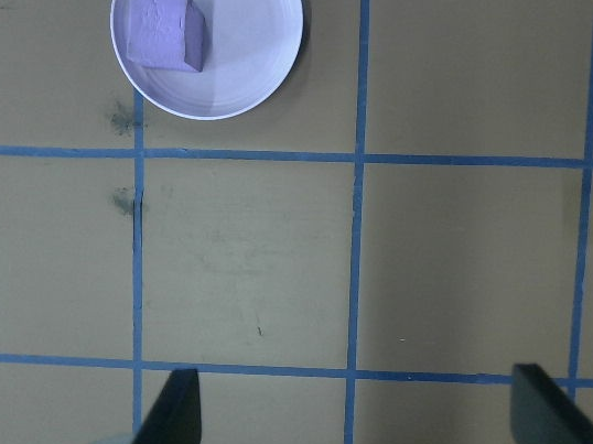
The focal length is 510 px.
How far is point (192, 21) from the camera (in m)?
0.500
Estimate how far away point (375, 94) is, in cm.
54.3
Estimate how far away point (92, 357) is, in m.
0.576
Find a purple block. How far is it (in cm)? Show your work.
Location: (165, 40)
Endpoints: (129, 30), (202, 34)
Apparent size = √((202 - 129)² + (34 - 30)²) = 73 px
True size ≈ 7.2 cm
Distance from the camera = focal length × true size / apparent size = 510 × 7.2 / 73 = 50.3 cm
